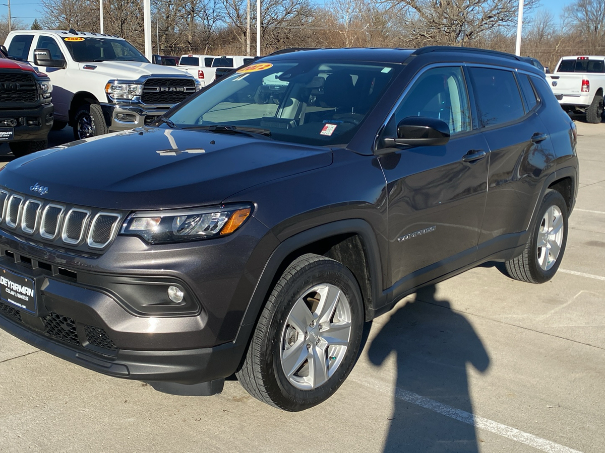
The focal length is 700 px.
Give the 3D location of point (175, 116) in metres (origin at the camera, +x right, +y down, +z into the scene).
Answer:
(-0.85, -0.73, 4.63)

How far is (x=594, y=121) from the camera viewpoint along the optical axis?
21.5 meters

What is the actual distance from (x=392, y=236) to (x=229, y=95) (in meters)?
1.58

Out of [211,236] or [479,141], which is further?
[479,141]

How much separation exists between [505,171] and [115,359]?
295 centimetres

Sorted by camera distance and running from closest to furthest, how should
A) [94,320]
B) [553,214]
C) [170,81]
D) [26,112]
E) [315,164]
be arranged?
[94,320] → [315,164] → [553,214] → [26,112] → [170,81]

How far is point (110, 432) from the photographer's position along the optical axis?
10.6 feet

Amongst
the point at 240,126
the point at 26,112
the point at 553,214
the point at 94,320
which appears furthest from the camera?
the point at 26,112

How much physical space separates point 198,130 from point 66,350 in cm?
163

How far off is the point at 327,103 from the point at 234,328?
1.67 m

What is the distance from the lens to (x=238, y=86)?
4687 mm

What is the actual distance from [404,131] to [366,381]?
1385mm

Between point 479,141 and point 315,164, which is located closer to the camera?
point 315,164

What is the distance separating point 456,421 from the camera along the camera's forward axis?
11.4 ft

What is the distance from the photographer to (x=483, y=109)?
466 centimetres

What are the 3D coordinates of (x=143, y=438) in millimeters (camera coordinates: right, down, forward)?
(-735, 980, 3213)

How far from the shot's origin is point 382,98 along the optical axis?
12.8ft

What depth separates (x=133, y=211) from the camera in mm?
2899

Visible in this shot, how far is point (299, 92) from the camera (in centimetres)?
431

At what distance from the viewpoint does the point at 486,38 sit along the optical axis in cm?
3525

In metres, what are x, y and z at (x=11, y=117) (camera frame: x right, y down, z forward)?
(-3.99, -1.50, 9.50)

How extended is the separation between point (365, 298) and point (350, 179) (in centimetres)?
69

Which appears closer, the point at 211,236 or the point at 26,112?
the point at 211,236
